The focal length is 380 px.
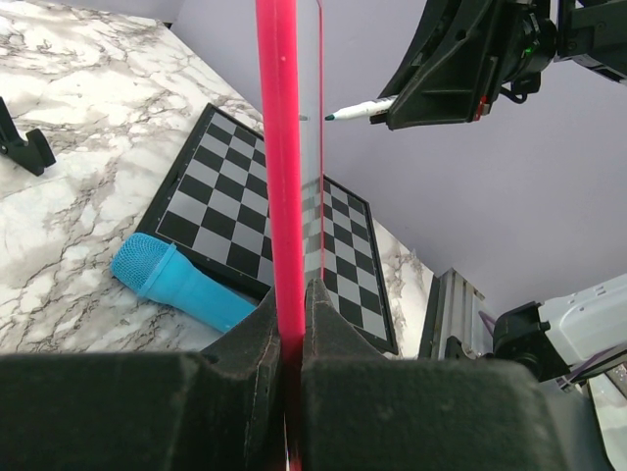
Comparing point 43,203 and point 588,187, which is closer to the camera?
point 43,203

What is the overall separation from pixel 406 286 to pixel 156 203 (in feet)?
1.33

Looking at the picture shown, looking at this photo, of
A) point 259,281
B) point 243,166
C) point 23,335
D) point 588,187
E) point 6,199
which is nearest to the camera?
point 23,335

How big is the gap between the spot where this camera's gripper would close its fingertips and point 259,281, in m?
0.25

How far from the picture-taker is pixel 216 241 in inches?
15.42

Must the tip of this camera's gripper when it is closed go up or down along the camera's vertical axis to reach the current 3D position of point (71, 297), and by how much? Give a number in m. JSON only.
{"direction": "down", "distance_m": 0.025}

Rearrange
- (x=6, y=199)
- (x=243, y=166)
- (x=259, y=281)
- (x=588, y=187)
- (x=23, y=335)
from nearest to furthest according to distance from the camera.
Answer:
(x=23, y=335), (x=6, y=199), (x=259, y=281), (x=243, y=166), (x=588, y=187)

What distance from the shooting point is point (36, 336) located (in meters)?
0.26

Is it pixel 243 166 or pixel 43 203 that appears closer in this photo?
pixel 43 203

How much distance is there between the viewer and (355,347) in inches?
3.21

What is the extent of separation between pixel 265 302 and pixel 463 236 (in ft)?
2.22

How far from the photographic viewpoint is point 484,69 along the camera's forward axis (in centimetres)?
28.9

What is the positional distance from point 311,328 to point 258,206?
39.6 centimetres

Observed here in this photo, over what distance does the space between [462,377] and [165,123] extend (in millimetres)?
550

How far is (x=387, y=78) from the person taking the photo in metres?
0.67

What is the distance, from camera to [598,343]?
398 millimetres

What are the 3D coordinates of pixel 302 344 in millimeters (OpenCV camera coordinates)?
(-3, 24, 87)

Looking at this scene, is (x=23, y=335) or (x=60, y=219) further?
(x=60, y=219)

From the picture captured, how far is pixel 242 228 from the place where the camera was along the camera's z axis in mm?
432

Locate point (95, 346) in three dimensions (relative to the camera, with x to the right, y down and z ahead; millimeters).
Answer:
(-159, 77, 274)

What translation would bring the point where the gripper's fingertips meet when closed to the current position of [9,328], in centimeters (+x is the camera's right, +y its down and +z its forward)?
(-19.6, 3.9, 10.0)

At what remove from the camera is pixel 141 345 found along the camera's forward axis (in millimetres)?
295

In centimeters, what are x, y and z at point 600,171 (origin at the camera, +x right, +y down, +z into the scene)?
(45.1, -10.9, 60.3)

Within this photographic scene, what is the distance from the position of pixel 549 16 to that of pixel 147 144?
1.396 ft

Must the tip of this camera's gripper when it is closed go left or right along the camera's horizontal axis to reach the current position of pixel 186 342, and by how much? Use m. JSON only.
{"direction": "left", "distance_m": 0.102}

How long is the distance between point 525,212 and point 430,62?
1.603 feet

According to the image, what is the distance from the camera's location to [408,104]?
0.911 feet
